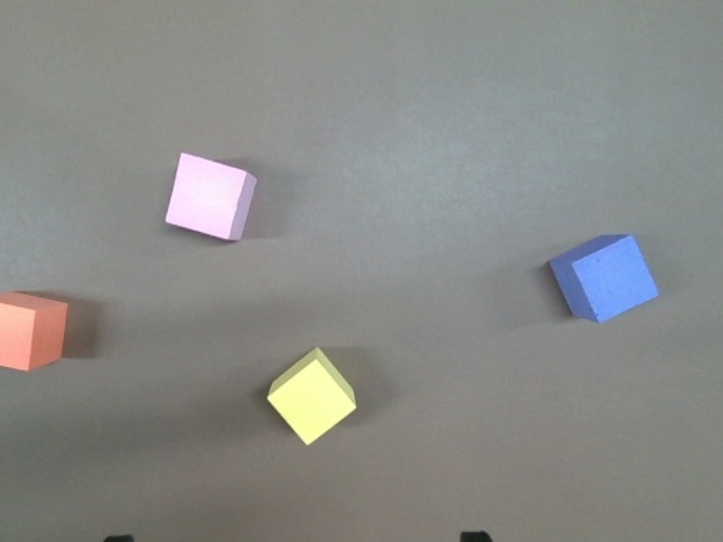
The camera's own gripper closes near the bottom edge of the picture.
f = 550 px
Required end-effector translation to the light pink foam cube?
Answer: 9 cm left / 15 cm up / 33 cm forward
